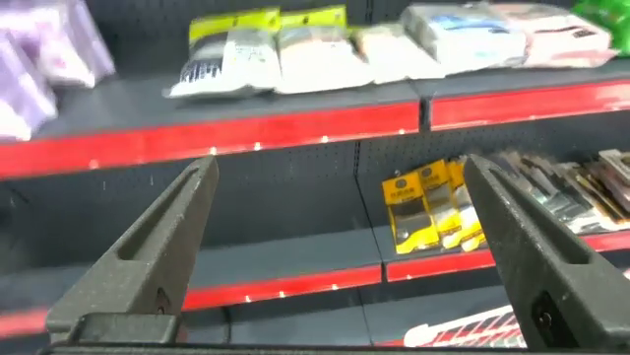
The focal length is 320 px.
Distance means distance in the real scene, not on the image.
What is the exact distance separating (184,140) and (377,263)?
1.624ft

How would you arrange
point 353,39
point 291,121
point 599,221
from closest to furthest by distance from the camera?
point 291,121 < point 353,39 < point 599,221

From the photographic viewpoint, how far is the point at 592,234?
73.2 cm

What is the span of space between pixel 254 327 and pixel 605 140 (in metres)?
1.174

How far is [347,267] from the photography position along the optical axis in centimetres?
71.6

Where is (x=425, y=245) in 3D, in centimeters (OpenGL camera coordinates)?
(25.4, -14.8, -72.0)

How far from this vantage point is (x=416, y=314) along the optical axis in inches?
39.98

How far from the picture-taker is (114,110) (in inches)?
16.95

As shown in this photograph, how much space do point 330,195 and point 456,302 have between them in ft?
1.873

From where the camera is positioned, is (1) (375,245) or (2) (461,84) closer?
(2) (461,84)

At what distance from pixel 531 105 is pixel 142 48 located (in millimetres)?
631

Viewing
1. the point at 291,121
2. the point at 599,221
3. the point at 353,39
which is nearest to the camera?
the point at 291,121

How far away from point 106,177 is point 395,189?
74.3 centimetres

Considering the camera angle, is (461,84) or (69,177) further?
(69,177)

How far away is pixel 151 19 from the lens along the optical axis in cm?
59.0

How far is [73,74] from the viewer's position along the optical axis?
1.521 ft

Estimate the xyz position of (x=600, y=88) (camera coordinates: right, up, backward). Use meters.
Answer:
(0.394, 0.124, -0.436)

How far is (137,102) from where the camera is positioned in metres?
0.446

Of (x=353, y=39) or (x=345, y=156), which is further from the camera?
(x=345, y=156)

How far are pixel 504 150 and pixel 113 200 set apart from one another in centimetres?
108.6

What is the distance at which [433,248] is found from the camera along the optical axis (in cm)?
72.0

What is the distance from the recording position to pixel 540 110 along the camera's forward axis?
0.435 m

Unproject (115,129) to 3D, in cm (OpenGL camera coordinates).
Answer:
(-24.5, 6.1, -40.1)
